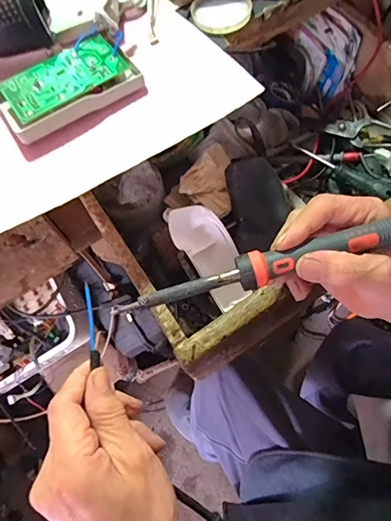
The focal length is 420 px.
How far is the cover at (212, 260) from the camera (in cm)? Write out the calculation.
Edge pixels: (180, 208), (244, 299)
Physical size ≈ 11.4 cm
Apparent size = √((244 − 180)² + (299 − 208)²) = 111 px
Depth = focal length × physical size ÷ apparent size = 420 × 11.4 ÷ 111 = 43.1 cm
